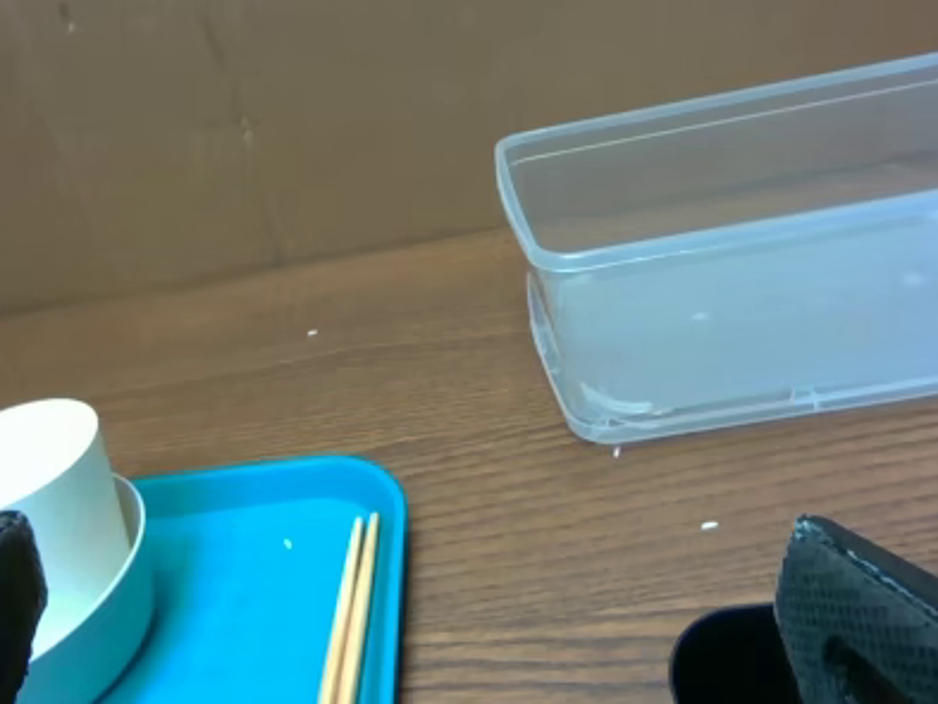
Seen from the wrist camera, if the arm fetches the white cup and brings it back to the gripper's starting point, is the trip out a move to the left?
A. yes
B. no
A
In the camera view, is neither 'the gripper is left of the white cup' nor 'the white cup is right of the gripper' false?
A. yes
B. no
B
